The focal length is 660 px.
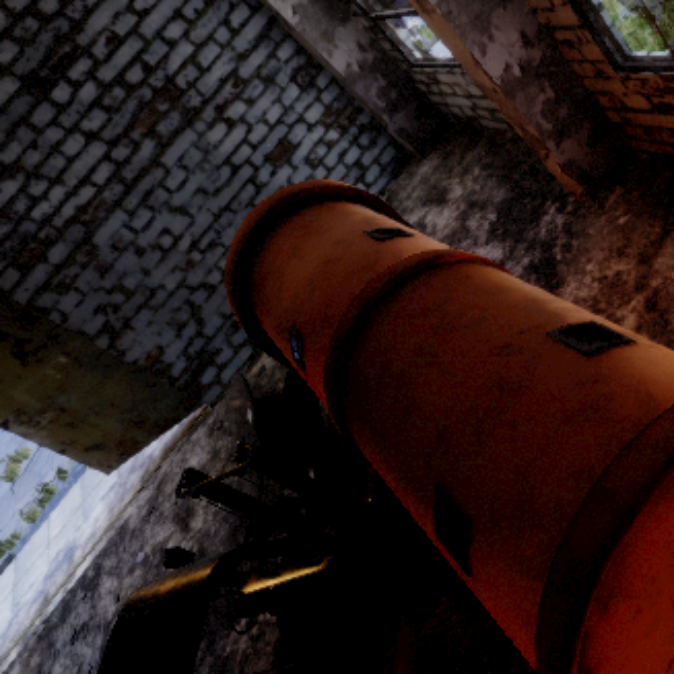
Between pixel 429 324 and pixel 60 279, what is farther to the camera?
pixel 60 279

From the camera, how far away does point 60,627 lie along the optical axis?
1155 centimetres

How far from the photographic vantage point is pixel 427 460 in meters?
4.34

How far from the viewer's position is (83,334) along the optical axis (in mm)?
10554

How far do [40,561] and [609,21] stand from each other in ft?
46.1

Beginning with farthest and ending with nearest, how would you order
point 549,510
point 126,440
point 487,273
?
point 126,440, point 487,273, point 549,510

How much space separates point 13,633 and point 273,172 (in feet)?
29.6

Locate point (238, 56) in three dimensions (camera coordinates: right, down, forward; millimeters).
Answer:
(-1446, -4230, 9770)

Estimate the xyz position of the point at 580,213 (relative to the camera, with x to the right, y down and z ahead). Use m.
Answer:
(2.90, -1.48, 7.39)

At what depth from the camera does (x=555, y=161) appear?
23.0 ft

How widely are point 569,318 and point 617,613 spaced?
1817 mm

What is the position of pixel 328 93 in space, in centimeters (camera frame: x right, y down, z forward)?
(-11, -397, 1043)

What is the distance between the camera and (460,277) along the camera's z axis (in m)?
5.25

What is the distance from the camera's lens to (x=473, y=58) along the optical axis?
6158mm

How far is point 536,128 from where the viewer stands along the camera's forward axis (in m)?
6.64

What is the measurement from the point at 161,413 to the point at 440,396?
8.67m

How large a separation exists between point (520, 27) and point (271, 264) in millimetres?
3734

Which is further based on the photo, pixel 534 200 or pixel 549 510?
pixel 534 200

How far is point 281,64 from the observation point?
10020mm

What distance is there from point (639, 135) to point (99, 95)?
23.7ft

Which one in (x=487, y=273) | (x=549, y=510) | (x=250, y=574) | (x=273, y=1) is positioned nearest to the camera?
(x=549, y=510)

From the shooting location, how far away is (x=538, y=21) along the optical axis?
20.3 ft

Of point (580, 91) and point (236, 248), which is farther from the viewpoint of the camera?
point (236, 248)
